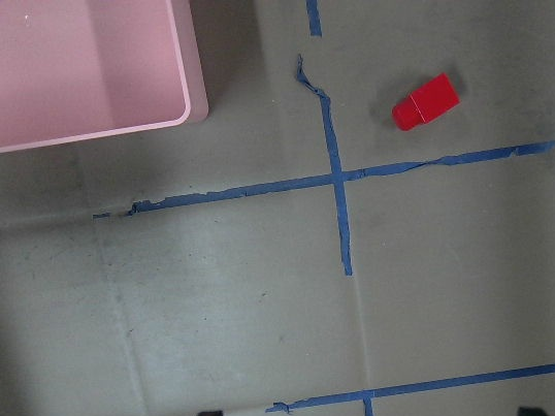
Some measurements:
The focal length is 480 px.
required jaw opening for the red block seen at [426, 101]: 32 mm.
